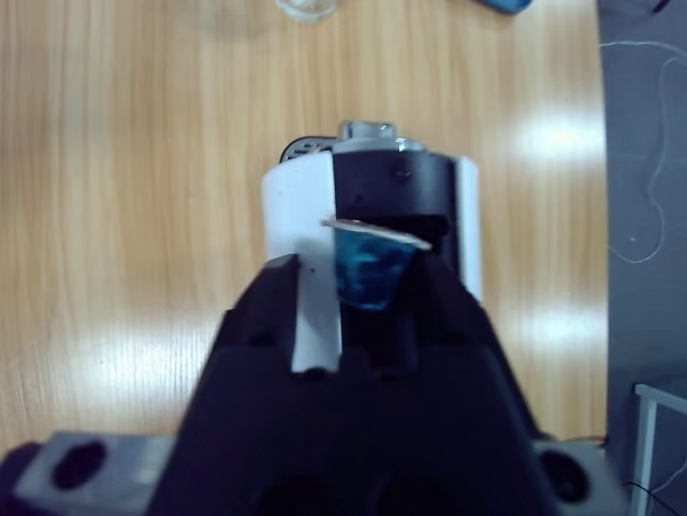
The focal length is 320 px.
- Where along the depth axis is the blue capsule at [367, 269], counting from the camera? Measure in inches. Round it.
- Approx. 4 inches.
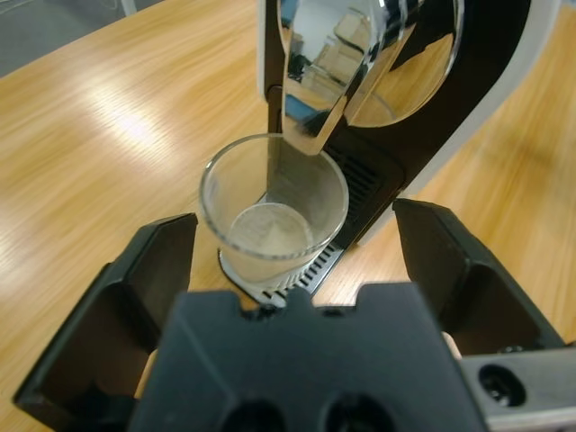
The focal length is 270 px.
- Where along the depth axis is the surface at [499, 36], counting from the camera? Measure in inches. Round it.
- Approx. 3 inches.
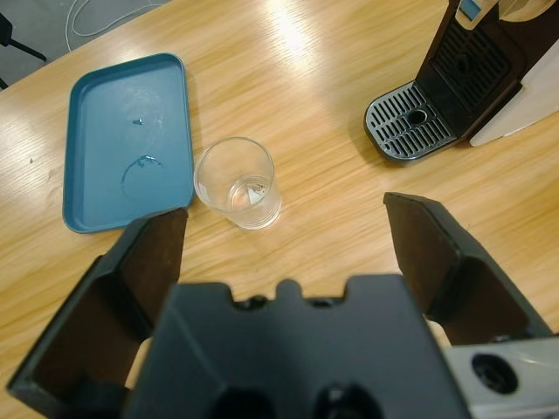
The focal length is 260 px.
- Where along the depth axis is the matt teal plastic tray at [127, 140], counting from the camera? Measure in inches. Round it.
- Approx. 13 inches.
